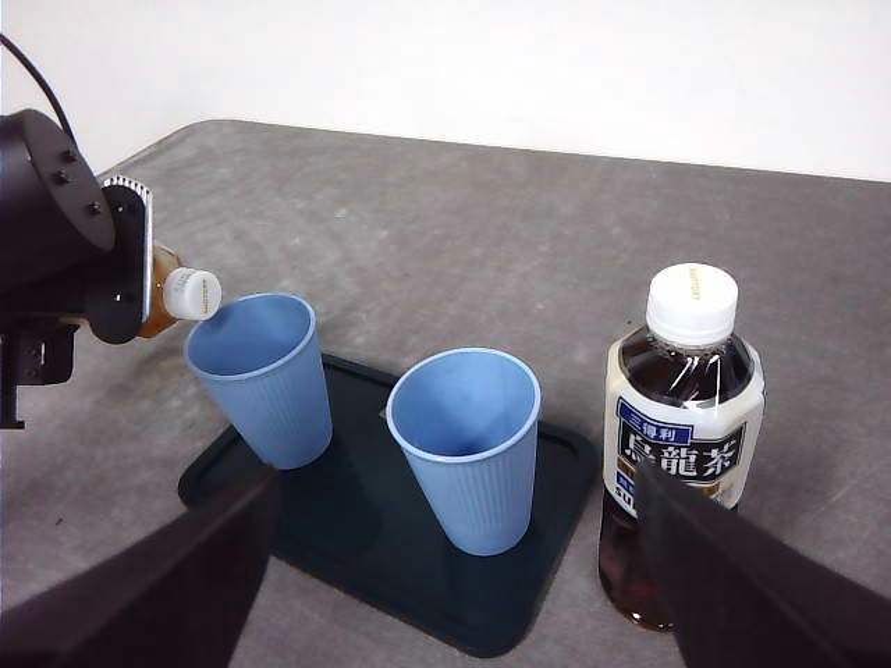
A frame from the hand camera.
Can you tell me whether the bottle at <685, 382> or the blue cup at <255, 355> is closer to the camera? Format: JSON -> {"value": "bottle"}
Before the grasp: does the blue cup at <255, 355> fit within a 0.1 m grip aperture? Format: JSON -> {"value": true}
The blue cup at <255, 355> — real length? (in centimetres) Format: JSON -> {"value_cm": 11.7}
